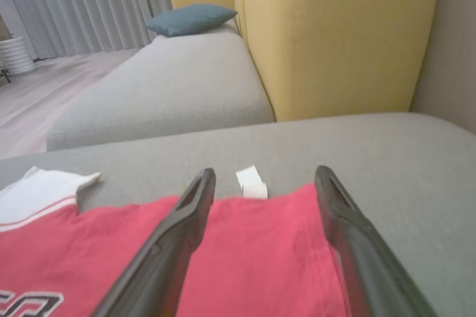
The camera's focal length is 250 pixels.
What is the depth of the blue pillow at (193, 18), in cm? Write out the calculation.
Real size ≈ 54.0 cm
Edges: (151, 30), (231, 9)
Apparent size = √((231 - 151)² + (30 - 9)²) = 83 px
Depth = focal length × real size / apparent size = 250 × 54.0 / 83 = 162.7 cm
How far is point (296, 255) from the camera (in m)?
0.205
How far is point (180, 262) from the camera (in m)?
0.073
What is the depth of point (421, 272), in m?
0.192
